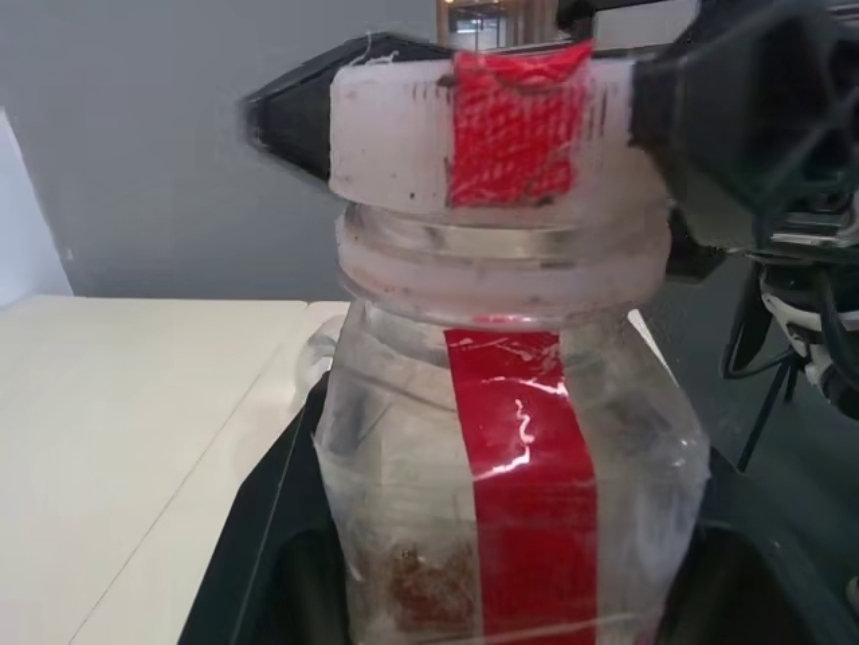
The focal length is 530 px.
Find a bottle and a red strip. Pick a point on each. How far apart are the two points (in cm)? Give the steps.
Bottle: at (470, 335), depth: about 6.1 cm
Red strip: at (529, 157), depth: about 5.7 cm
Difference in the image plane: about 2.0 cm
Depth difference = 6.1 - 5.7 = 0.4 cm
Total distance = sqrt(difference in the image plane^2 + depth difference^2) = sqrt(2.0^2 + 0.4^2) = 2.0 cm
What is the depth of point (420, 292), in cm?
6.1
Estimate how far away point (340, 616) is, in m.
0.063
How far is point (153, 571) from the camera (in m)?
0.307
